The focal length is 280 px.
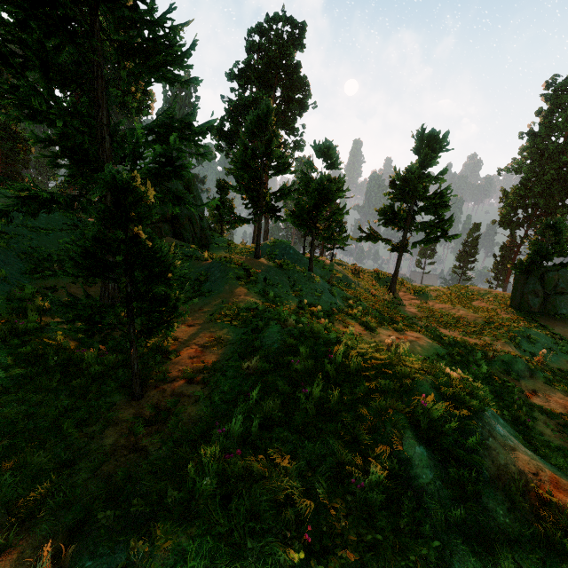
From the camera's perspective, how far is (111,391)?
4.88m

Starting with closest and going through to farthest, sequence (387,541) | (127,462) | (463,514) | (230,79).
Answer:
(387,541) < (463,514) < (127,462) < (230,79)

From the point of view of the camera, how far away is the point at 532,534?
3184mm

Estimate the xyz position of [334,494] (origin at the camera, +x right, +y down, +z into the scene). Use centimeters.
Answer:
(53, 224, 302)

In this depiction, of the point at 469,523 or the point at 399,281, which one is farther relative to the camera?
the point at 399,281

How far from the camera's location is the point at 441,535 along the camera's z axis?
2.94m

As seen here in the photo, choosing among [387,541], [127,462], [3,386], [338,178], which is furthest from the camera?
[338,178]

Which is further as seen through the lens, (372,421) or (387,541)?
(372,421)

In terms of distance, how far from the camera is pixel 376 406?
161 inches

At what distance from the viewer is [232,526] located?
233cm

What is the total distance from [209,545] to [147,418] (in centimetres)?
262

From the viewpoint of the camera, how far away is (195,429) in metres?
3.92

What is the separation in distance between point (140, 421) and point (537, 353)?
1851cm

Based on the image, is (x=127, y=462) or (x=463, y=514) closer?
(x=463, y=514)

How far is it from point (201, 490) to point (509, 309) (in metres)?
24.3

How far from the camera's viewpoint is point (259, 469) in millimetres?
2963

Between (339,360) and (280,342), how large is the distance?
1609mm

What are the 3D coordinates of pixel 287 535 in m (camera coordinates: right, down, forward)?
(0.03, 2.16, 2.44)

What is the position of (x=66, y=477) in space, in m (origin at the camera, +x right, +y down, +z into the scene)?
(-2.49, 2.21, 3.25)

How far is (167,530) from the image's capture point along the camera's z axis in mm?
2342

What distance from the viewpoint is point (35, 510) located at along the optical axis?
2.95 m

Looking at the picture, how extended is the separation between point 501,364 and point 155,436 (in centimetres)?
1339

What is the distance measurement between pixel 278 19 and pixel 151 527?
3629 cm
